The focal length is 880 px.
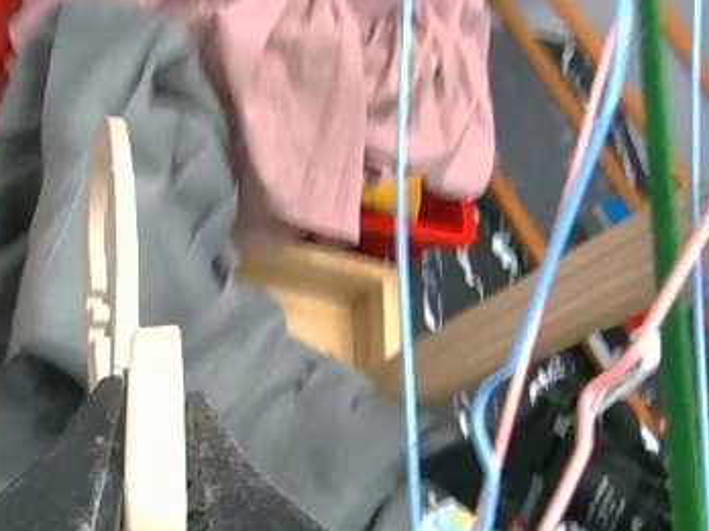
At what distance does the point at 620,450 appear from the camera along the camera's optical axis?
542mm

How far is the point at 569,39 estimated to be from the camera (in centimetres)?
107.2

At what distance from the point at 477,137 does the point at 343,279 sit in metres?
0.168

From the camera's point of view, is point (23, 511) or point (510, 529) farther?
point (510, 529)

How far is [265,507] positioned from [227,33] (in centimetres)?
52.2

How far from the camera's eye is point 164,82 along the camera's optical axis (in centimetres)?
54.6

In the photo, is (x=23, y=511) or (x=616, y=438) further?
(x=616, y=438)

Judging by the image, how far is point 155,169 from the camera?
54.6cm

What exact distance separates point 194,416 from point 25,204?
1.437ft

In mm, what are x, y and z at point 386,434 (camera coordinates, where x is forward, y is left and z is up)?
(608, -19, -114)

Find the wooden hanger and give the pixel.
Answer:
(108, 247)

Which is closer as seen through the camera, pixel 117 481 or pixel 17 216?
pixel 117 481

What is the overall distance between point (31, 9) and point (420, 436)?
0.423 meters

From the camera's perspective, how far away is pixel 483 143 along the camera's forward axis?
2.579ft

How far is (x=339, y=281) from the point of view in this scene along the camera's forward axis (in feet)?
2.428

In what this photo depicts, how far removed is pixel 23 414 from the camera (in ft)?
1.781

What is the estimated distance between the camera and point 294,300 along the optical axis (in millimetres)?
739

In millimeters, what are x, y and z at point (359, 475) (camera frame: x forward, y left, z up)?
(586, -2, -137)
